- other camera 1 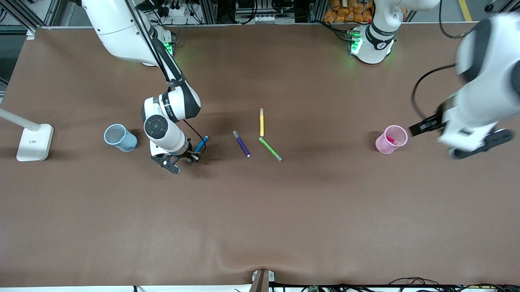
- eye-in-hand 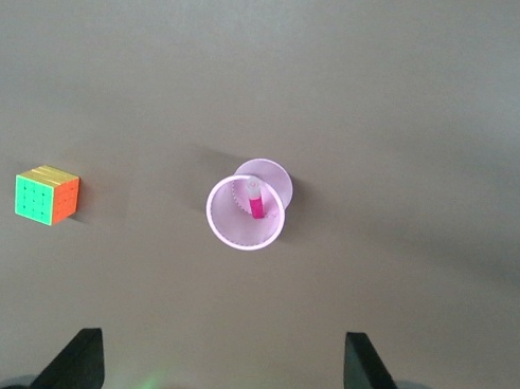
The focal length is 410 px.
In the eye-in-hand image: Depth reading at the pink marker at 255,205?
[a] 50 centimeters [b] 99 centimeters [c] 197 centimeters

a

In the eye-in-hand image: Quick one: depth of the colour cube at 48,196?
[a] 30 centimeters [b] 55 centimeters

b

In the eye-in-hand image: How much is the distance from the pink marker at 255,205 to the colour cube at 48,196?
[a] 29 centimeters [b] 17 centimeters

a

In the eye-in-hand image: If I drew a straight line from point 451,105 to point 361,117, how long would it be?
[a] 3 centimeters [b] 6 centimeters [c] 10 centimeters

c

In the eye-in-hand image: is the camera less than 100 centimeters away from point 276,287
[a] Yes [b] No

a

